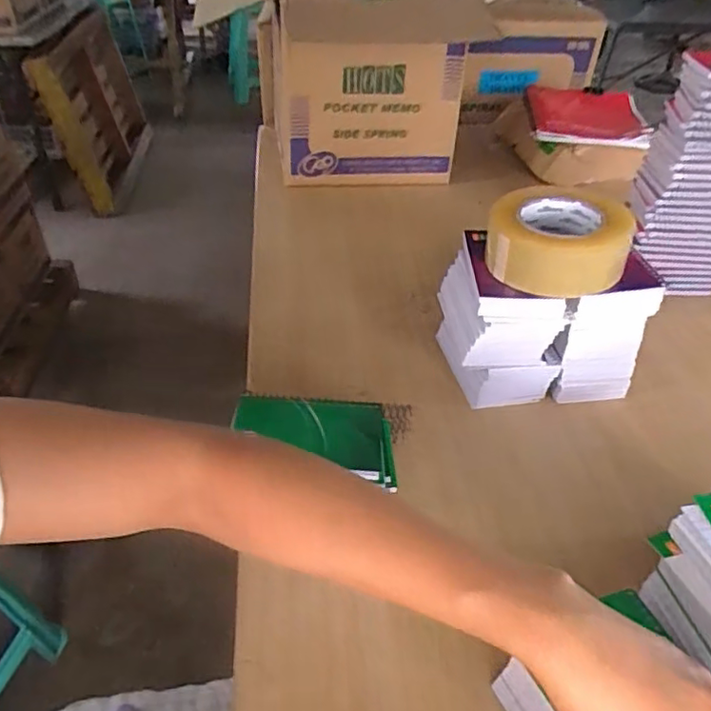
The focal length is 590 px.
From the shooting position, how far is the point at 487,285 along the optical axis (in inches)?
24.07

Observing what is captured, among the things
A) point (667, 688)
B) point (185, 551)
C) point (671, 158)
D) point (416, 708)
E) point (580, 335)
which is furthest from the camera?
point (185, 551)

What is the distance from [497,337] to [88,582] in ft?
3.902

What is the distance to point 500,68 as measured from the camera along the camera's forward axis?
156.0 centimetres

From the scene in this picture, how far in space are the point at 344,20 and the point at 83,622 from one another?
134.2cm

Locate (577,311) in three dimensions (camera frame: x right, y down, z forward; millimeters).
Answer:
(218, -43, 597)

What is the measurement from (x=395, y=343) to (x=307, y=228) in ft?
1.094

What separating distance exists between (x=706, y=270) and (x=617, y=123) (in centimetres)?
66.6

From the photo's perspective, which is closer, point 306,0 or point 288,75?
point 306,0

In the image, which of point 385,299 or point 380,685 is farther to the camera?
point 385,299

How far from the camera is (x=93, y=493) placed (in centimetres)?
29.2

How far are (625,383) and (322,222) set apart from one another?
537mm

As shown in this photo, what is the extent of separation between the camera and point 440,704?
1.358 feet

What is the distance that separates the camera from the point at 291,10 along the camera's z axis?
899 millimetres

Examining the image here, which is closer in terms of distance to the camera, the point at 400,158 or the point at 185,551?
the point at 400,158

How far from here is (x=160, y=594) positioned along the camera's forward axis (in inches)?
52.61

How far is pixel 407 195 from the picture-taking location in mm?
1144

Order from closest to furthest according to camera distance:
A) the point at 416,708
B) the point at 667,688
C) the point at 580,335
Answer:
the point at 667,688
the point at 416,708
the point at 580,335

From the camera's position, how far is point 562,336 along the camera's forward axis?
61.8 centimetres

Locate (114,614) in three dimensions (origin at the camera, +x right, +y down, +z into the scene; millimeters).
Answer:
(-552, 593, 1329)

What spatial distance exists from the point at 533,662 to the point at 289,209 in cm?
87.0

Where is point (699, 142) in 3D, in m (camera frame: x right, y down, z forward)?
(0.411, -0.255, 0.735)

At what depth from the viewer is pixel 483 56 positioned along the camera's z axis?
4.978ft
